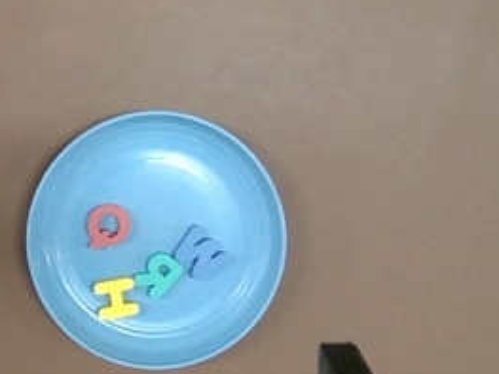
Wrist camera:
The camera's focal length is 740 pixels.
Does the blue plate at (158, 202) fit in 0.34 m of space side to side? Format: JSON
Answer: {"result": true}
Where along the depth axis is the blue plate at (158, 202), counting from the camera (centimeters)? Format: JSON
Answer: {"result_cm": 57.4}
